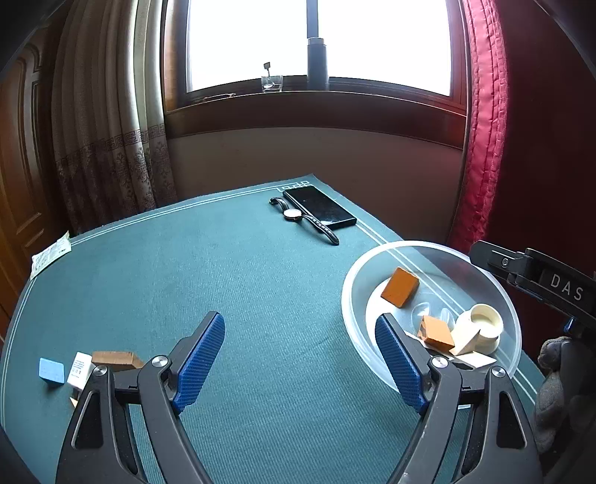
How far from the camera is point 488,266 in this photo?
117mm

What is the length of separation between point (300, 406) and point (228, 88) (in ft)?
2.906

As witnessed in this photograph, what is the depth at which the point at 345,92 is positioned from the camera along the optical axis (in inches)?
20.63

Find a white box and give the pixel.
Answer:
[80,369]

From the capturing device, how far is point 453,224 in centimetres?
55.0

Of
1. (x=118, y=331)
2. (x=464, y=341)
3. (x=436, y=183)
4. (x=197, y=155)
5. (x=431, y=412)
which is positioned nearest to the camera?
(x=431, y=412)

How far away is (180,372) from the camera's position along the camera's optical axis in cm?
6.6

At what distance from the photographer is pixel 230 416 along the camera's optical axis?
149 mm

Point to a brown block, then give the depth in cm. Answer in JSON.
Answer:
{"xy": [116, 359], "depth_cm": 14.8}

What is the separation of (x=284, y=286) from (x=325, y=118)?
53.9cm

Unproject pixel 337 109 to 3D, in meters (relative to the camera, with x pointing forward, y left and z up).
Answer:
(0.559, -0.113, 0.409)

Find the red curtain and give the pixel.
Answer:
(484, 123)

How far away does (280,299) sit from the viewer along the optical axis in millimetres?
255

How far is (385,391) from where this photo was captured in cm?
16.6

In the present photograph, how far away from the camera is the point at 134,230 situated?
37.2cm

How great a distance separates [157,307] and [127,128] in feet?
2.436

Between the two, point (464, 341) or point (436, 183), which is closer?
point (464, 341)

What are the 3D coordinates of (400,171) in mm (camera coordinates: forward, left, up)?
(623, -313, 248)

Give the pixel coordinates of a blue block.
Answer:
[51,371]

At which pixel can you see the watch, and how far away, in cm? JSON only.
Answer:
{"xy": [294, 214], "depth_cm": 39.7}

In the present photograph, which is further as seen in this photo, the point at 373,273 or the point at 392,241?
the point at 392,241

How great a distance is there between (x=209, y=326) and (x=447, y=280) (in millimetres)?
309
